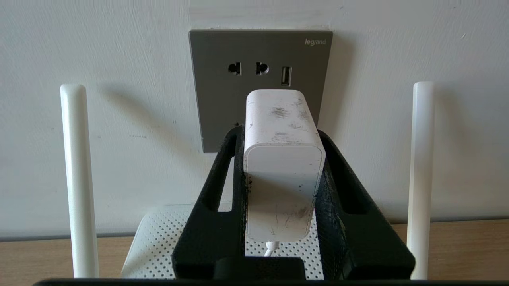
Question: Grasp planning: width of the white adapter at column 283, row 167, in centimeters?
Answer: Approximately 2.9cm

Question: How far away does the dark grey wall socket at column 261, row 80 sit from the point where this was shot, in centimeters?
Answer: Approximately 17.1cm

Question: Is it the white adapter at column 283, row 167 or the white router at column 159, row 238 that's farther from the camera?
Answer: The white router

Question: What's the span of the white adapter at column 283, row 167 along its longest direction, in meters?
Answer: Approximately 0.070m

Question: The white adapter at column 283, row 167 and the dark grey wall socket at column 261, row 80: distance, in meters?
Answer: Approximately 0.092m

